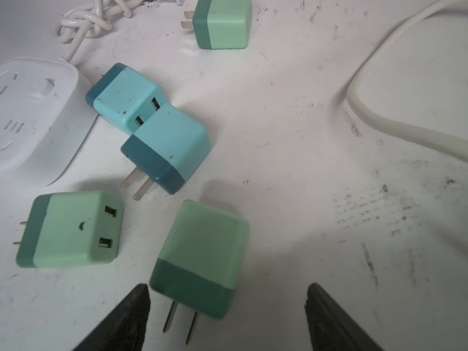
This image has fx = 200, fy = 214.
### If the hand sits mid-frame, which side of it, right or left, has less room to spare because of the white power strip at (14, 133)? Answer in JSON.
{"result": "left"}

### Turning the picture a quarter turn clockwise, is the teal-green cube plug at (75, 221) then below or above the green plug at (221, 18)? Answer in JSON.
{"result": "above"}

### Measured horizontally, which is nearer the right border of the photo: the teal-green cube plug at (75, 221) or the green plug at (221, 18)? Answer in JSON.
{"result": "the green plug"}

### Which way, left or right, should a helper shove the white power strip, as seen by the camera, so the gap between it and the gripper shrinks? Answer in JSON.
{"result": "right"}

